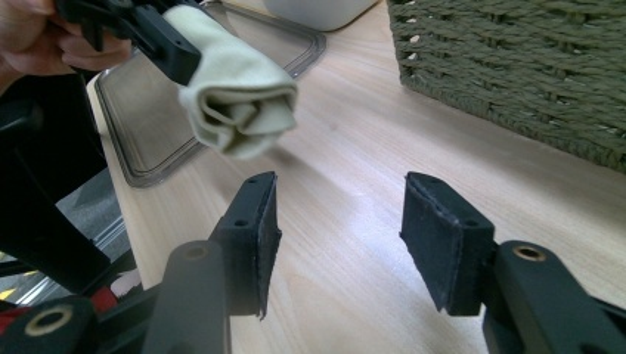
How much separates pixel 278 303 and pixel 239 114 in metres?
0.092

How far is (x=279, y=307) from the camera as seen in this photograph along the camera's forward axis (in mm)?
149

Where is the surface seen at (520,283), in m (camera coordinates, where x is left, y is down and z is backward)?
(-0.037, 0.019, -0.057)

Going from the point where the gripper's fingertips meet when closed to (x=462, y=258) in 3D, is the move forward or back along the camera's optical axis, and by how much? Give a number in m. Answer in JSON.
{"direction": "back", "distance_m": 0.042}

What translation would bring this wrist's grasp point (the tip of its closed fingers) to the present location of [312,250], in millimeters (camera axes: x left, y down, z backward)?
(9, 31, -48)

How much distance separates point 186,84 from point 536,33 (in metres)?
0.155

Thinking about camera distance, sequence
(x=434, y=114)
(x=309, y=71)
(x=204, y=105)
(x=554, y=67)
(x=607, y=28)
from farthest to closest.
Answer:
1. (x=309, y=71)
2. (x=434, y=114)
3. (x=204, y=105)
4. (x=554, y=67)
5. (x=607, y=28)

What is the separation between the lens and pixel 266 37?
323mm

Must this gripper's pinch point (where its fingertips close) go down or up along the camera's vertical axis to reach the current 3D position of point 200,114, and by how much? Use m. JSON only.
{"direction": "up", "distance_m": 0.036}

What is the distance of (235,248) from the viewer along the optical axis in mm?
72

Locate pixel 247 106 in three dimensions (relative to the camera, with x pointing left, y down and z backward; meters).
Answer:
(0.032, -0.034, -0.157)

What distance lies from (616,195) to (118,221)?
1462mm

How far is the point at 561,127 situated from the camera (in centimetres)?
13.6

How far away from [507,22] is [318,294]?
138 mm

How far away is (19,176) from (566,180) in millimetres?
496

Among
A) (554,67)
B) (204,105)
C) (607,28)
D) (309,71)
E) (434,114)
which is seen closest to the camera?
(607,28)

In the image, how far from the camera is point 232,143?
0.167 meters

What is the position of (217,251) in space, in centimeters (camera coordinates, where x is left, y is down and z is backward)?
(2.0, 1.6, -6.7)

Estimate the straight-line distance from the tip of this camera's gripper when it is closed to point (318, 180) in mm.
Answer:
74

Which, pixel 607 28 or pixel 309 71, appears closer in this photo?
pixel 607 28

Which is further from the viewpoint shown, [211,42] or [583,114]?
[211,42]

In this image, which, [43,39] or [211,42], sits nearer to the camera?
[211,42]

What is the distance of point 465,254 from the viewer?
0.070m

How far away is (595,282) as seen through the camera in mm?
112

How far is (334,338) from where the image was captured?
13.2 centimetres

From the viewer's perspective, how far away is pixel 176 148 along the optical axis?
26.0 cm

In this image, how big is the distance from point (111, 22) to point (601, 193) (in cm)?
23.9
